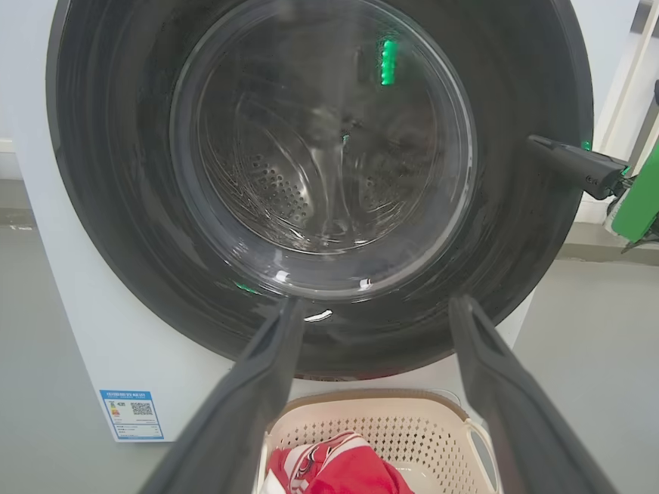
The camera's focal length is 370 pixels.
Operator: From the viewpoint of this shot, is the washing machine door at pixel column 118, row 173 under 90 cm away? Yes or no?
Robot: yes
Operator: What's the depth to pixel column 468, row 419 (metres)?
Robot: 0.495 m
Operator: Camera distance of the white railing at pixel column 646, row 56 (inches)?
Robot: 50.9 in
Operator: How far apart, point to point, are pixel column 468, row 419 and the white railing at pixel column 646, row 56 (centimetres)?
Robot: 163.9 cm
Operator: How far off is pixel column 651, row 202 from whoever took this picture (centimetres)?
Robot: 22.1 cm
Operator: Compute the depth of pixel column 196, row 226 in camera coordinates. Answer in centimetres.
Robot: 44.9 cm
